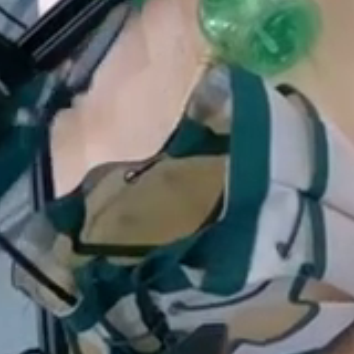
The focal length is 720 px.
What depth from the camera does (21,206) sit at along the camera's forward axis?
0.747 metres

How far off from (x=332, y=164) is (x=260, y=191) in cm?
5.3

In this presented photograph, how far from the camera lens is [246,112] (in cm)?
35.0

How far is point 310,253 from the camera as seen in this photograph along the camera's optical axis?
0.348 metres

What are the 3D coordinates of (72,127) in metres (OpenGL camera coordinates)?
(-0.101, 0.048, -0.752)

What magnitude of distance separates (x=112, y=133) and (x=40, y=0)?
28.8 cm

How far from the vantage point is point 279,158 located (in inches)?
13.68

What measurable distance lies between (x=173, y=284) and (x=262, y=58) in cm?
28.5

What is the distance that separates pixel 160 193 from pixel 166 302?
0.237 ft

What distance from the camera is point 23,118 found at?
1.221 feet

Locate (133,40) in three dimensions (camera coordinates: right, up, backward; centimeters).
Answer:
(-3.9, 13.5, -75.0)

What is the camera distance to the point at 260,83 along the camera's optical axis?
36.7 centimetres

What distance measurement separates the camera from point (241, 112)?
350mm

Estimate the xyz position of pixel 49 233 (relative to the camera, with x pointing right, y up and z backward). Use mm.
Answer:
(-73, -34, -440)

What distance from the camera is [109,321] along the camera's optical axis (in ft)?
1.244

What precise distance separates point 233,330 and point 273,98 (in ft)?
0.391

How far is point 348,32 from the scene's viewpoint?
54.7 cm
